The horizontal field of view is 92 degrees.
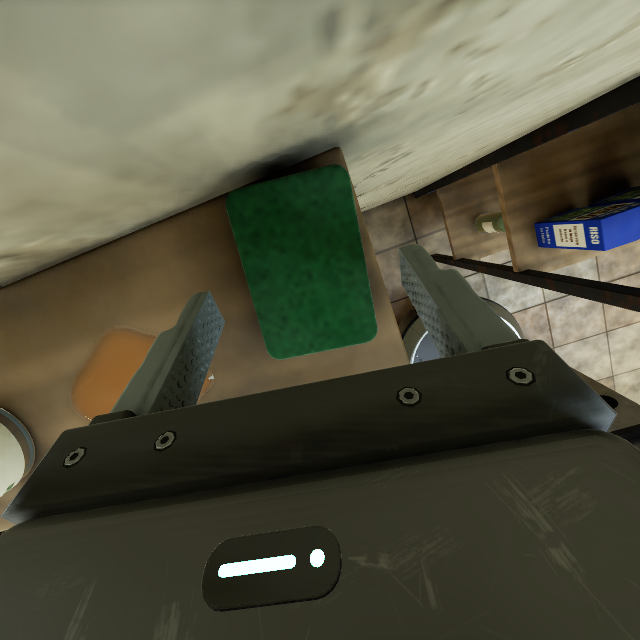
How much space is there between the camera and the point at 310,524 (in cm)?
4.4

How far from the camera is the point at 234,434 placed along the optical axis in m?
0.061

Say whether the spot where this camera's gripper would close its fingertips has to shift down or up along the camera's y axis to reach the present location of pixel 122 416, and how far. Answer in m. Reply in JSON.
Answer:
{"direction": "down", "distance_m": 0.043}

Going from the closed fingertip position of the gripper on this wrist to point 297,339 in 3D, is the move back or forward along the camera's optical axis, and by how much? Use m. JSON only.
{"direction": "forward", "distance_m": 0.022}

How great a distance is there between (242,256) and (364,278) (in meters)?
0.066

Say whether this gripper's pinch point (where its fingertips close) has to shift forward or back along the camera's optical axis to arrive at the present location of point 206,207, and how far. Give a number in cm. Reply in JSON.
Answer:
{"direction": "forward", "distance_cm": 3.6}

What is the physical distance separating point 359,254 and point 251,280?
0.059 meters

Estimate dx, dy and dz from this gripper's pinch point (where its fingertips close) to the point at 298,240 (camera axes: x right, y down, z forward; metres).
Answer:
(-0.004, -0.025, 0.008)

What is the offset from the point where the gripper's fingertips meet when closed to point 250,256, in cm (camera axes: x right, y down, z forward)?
(-3.0, -1.7, 1.1)

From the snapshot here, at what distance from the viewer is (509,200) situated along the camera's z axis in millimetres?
725

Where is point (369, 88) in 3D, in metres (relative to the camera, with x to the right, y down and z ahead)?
(0.019, -0.091, 0.120)

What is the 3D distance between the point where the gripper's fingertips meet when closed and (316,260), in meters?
0.019

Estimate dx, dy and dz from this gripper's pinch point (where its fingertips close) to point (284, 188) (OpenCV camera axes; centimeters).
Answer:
(-1.1, -4.9, 0.1)

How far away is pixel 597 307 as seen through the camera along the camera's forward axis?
1.482 m

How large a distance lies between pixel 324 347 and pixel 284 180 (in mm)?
90

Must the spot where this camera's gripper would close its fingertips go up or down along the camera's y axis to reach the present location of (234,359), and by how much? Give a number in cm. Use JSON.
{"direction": "down", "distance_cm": 4.4}

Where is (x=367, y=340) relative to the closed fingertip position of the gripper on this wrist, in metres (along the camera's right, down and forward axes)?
(0.033, 0.028, 0.021)

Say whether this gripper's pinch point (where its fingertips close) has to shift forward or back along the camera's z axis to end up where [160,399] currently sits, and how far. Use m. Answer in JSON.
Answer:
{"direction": "back", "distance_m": 0.054}

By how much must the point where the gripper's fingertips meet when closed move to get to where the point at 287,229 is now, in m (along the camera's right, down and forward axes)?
(-0.010, -0.030, 0.007)

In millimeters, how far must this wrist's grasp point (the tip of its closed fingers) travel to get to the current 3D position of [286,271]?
19
